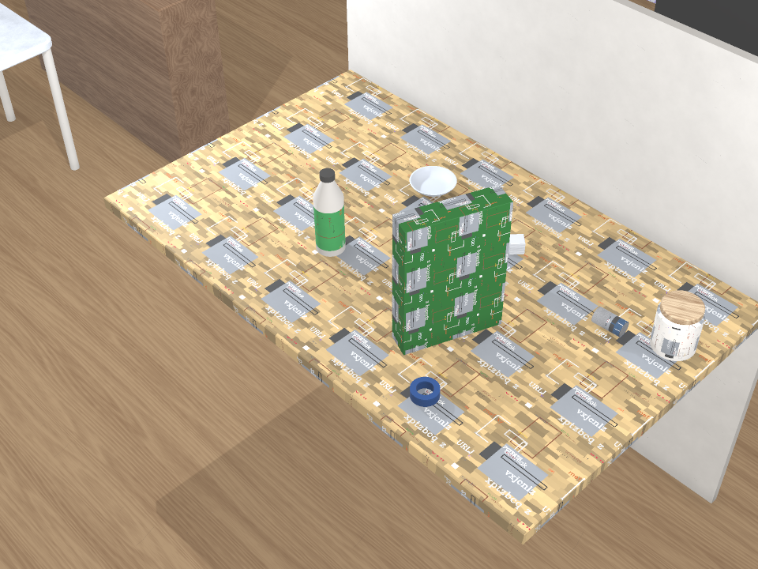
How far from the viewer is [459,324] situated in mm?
2007

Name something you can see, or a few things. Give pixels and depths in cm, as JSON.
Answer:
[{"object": "battery", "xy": [609, 322], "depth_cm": 201.9}, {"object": "bottle", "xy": [328, 216], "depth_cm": 212.6}]

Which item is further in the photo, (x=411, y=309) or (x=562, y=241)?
(x=562, y=241)

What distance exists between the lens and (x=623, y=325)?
6.591 ft

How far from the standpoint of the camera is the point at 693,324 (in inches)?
75.69

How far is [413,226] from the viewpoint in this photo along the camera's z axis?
1808 mm

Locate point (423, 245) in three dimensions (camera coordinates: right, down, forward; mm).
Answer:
(75, -66, 1833)

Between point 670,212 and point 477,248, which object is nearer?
point 477,248

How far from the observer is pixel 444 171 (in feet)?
7.790

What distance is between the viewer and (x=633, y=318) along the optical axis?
6.779 ft

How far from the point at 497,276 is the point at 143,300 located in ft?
4.457

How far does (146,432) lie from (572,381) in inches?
46.54

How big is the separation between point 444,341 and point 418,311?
116mm

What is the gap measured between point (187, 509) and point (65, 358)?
60.8 centimetres

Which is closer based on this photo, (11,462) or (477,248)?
(477,248)

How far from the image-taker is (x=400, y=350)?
200.8 centimetres

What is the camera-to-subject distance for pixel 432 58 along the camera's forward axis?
96.90 inches

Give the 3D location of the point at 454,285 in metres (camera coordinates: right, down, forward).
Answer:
(0.134, 0.002, 1.931)
